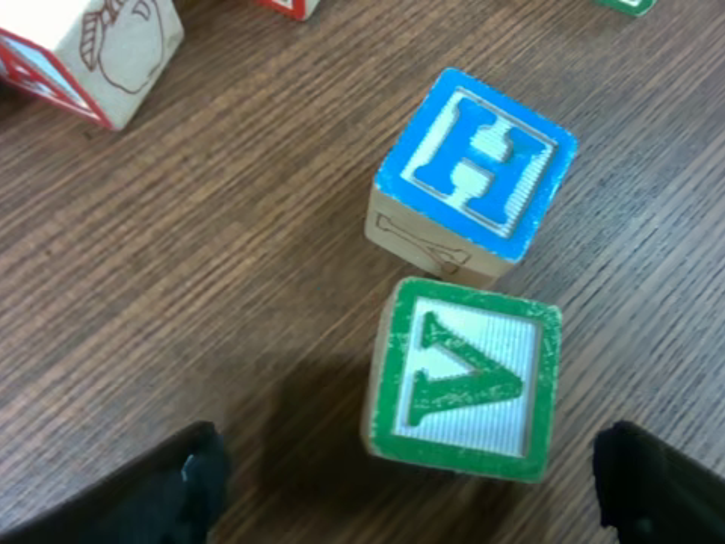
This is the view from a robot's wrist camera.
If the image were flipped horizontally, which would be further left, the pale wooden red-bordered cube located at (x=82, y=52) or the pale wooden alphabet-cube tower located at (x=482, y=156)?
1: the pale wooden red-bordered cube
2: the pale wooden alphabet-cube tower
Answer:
2
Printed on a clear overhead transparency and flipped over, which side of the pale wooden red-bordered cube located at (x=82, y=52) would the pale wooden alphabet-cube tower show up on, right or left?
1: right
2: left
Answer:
2
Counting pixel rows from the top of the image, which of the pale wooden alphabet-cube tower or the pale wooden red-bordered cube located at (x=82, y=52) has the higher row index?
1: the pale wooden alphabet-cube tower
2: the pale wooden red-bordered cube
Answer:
1
